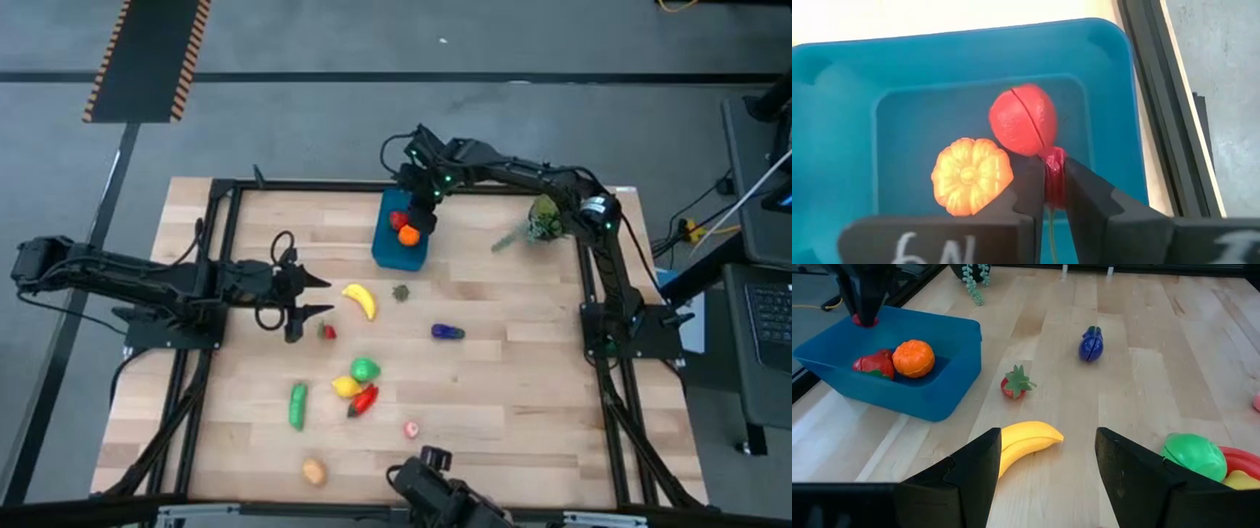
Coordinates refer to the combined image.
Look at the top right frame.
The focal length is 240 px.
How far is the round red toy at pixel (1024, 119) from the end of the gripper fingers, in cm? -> about 4.7 centimetres
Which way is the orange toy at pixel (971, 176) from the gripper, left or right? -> left
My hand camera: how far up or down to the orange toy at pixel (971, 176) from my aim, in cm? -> down 2.0 centimetres
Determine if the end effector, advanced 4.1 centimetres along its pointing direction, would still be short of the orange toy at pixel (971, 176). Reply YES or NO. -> NO
